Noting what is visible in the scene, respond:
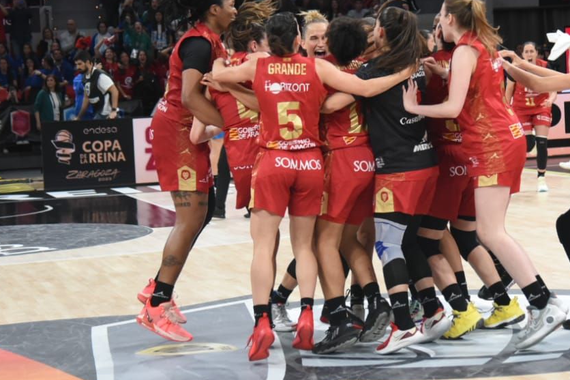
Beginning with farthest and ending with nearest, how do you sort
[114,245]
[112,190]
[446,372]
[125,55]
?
[125,55], [112,190], [114,245], [446,372]

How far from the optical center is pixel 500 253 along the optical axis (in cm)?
615

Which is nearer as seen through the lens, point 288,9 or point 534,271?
point 534,271

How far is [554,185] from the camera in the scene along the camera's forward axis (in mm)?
14482

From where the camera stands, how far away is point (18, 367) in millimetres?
6289

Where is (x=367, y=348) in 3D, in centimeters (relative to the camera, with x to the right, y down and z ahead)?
(46, 89, 639)

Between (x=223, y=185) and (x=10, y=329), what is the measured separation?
556 centimetres

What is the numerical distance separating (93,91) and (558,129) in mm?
7539

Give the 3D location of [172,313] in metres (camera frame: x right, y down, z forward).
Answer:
(-0.68, 0.74, 6.87)

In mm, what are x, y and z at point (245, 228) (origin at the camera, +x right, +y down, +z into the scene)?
(-415, 404, 11824)

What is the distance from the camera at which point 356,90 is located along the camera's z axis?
599 centimetres

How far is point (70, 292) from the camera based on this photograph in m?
8.63

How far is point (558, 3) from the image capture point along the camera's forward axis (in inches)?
891

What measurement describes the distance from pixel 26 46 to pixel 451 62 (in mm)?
15011

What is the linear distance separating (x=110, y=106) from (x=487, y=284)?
11.2 meters

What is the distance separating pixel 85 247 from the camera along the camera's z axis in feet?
36.0

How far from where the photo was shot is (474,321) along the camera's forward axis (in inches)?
260

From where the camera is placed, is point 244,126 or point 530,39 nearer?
point 244,126

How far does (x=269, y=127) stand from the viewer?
20.1 feet

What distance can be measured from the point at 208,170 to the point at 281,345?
3.74ft

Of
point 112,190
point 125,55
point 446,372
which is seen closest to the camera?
point 446,372

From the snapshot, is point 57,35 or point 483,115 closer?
point 483,115

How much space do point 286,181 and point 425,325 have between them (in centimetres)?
115
